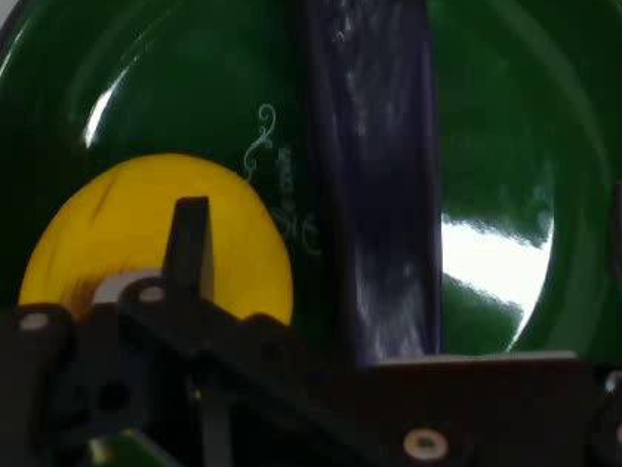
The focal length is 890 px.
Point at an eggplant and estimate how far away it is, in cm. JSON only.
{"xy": [372, 143], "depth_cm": 25.1}
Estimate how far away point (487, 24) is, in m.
0.29
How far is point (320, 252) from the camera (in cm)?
26.5
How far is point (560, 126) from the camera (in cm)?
28.9
